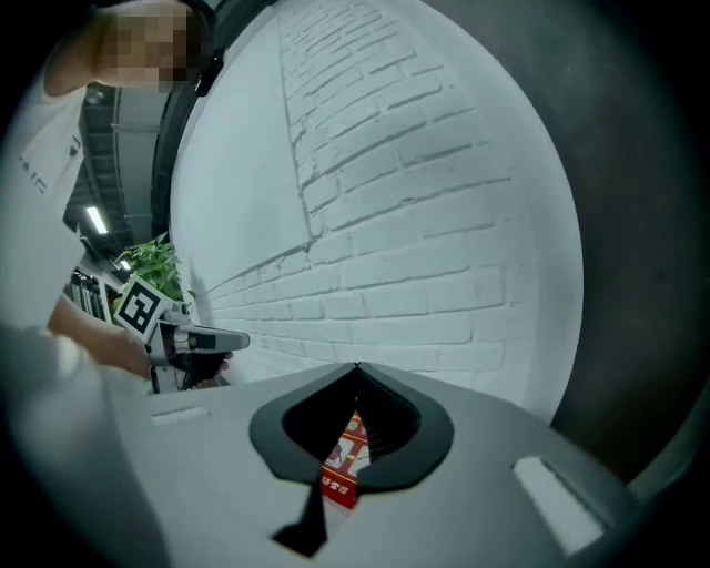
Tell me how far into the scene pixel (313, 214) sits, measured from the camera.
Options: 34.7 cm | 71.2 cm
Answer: 34.7 cm
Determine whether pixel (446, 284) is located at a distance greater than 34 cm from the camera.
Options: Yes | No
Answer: No
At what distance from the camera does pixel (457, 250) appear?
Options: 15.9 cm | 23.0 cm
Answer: 23.0 cm
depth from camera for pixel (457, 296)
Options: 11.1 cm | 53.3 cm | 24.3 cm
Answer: 24.3 cm
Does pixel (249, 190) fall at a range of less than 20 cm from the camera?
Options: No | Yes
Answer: No
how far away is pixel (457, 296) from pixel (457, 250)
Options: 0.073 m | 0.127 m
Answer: 0.073 m
